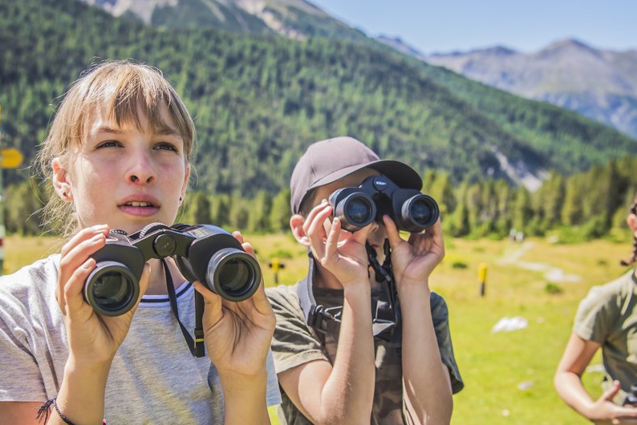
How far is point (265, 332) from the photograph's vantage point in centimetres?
164

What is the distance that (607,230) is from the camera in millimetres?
58575

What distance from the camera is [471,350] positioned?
13.0 metres

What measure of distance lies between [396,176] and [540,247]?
4882 cm

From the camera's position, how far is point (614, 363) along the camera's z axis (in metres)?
3.33

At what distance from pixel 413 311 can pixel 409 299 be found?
45 mm

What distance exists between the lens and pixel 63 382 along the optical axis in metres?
1.35

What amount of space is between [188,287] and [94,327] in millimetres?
452

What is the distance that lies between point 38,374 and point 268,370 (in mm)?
652

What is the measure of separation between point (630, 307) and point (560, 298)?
67.7 ft

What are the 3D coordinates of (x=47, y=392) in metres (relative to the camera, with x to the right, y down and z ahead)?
(-0.67, 0.45, 1.48)

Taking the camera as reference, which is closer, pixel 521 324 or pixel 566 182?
pixel 521 324

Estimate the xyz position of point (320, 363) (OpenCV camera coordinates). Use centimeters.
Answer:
(1, 53, 217)

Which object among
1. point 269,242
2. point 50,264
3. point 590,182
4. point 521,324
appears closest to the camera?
point 50,264

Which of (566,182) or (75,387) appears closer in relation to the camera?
(75,387)

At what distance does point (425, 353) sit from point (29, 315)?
1273 mm

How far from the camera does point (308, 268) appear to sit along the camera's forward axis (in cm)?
240

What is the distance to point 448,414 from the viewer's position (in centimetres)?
212

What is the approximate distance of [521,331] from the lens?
1476 centimetres

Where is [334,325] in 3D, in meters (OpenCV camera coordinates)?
(0.06, 0.42, 2.28)

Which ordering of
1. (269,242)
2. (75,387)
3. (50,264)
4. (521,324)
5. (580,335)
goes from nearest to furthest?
1. (75,387)
2. (50,264)
3. (580,335)
4. (521,324)
5. (269,242)

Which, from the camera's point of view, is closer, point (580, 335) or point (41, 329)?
point (41, 329)

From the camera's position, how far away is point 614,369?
10.9 feet
